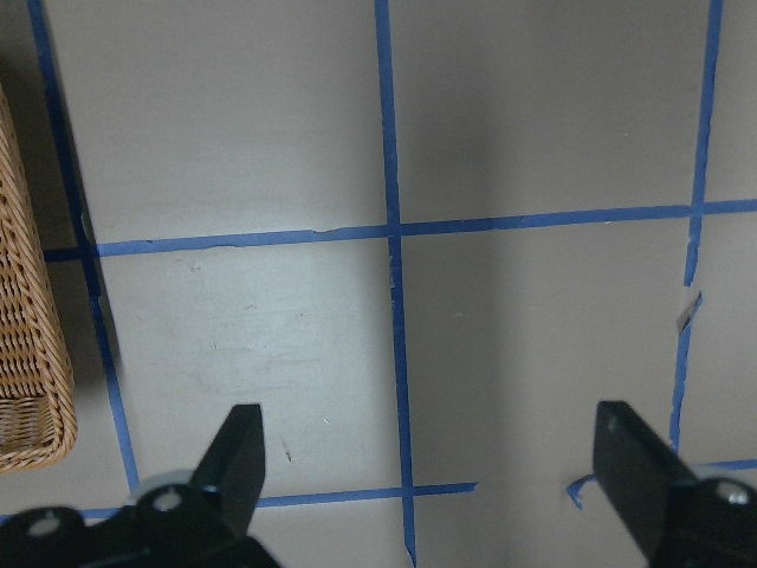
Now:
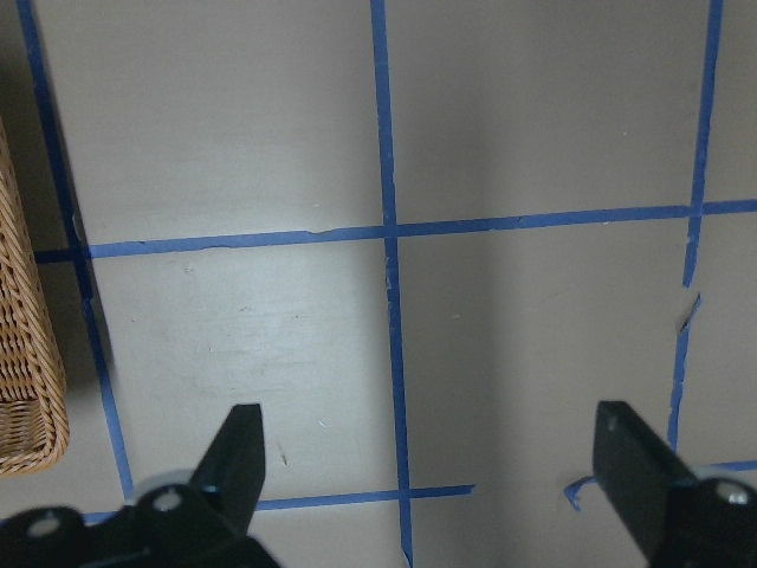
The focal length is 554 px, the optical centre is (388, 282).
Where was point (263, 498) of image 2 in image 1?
[266, 496]
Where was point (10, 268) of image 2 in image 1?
[20, 265]
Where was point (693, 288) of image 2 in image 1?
[694, 287]
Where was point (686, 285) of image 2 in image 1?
[687, 284]
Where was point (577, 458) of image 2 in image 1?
[579, 457]
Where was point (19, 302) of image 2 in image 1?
[29, 299]
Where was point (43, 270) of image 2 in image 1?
[51, 268]
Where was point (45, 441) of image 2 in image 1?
[53, 437]
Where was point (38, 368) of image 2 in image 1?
[47, 364]
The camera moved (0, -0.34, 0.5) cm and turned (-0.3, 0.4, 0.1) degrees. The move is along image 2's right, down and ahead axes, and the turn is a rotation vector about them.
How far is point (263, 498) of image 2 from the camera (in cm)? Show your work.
Same point in image 1: (266, 496)
Lens distortion: small
Corrected for the turn = (266, 496) rotated by (0.3, -0.4, -0.1) degrees = (263, 493)
Shift in y = 493 - 498 = -5 px, too small to triangulate
Estimated depth ~ 48.0 cm
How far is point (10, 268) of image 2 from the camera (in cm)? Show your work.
Same point in image 1: (20, 265)
Lens distortion: small
Corrected for the turn = (20, 265) rotated by (0.3, -0.4, -0.1) degrees = (14, 263)
Shift in y = 263 - 268 = -5 px, too small to triangulate
Estimated depth ~ 35.6 cm
